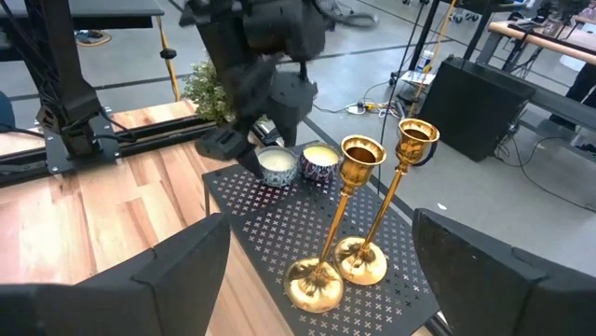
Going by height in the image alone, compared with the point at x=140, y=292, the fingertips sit higher.
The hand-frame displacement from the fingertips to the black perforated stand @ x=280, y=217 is 31 mm left, 148 mm down and 263 mm forward.
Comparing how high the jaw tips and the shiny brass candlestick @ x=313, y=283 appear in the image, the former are higher.
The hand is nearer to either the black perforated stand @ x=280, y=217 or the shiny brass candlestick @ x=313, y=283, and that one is the shiny brass candlestick.
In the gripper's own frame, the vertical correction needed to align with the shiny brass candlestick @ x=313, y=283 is 173 mm down.
